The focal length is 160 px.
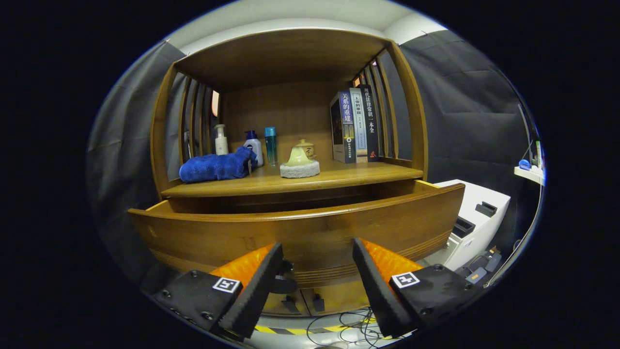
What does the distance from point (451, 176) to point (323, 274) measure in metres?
1.148

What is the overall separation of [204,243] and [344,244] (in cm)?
15.2

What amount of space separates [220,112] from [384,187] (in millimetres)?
642

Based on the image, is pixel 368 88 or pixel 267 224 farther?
pixel 368 88

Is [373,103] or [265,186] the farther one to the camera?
[373,103]

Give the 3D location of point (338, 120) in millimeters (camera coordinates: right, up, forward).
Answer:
(72, 209, 442)

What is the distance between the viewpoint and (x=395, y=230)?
0.148 m

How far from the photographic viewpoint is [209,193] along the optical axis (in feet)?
0.762

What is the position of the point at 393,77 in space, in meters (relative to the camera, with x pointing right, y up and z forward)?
(0.596, 0.895, 0.834)

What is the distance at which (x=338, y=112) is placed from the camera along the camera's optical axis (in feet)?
1.414

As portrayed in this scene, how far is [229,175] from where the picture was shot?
30.6cm

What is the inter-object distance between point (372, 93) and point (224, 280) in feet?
1.752

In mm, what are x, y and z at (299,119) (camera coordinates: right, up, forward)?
(-56, 262, 548)

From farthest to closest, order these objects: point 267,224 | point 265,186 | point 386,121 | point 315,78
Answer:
point 315,78 → point 386,121 → point 265,186 → point 267,224

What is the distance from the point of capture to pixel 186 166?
270 millimetres

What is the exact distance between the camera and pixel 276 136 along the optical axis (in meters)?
0.556

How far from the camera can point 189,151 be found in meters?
0.328

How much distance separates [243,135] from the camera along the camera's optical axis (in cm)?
54.1

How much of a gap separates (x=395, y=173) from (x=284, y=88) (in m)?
0.536

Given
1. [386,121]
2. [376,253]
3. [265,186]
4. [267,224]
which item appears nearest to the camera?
[376,253]

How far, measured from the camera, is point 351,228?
0.140 metres

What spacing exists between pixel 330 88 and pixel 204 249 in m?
0.666
